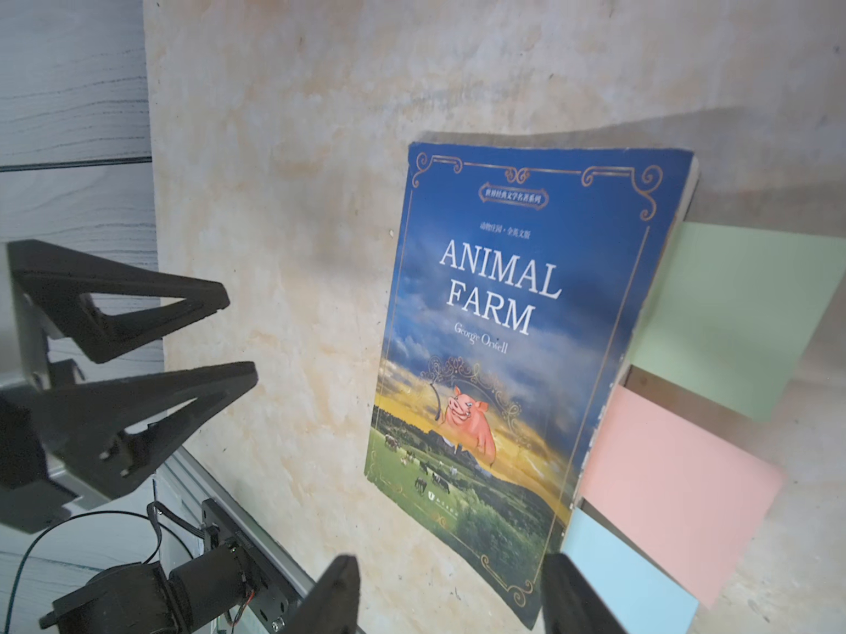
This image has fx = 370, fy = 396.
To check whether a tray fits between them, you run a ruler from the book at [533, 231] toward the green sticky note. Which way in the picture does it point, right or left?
Right
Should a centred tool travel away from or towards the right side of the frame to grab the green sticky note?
Towards
